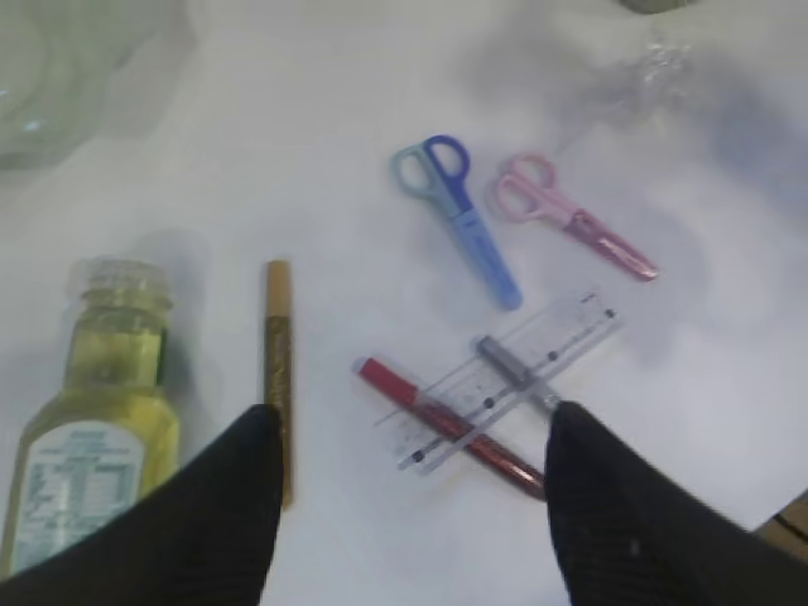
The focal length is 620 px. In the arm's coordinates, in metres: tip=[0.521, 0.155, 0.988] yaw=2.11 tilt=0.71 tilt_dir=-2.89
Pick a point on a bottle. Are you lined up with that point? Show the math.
Bottle: at (96, 451)
Going straight down, the gripper lands at: (309, 465)
Gap right in the picture ≈ -0.091 m
Gap up in the picture ≈ 0.003 m
Picture right, in the arm's axes = (cos(yaw), sin(yaw)) = (cos(2.11), sin(2.11)) = (-0.513, 0.858)
Picture up, in the arm's axes = (-sin(yaw), cos(yaw)) = (-0.858, -0.513)
Move = gap right × picture right + gap up × picture up = -0.091 × (-0.513, 0.858) + 0.003 × (-0.858, -0.513) = (0.044, -0.080) m
Goal = tip + move = (0.521, 0.155) + (0.044, -0.080) = (0.565, 0.075) m
Distance to move = √(0.044² + (-0.080)²) = 0.091 m
Lined up (within 0.02 m)? 0.091 ≥ 0.02, so no
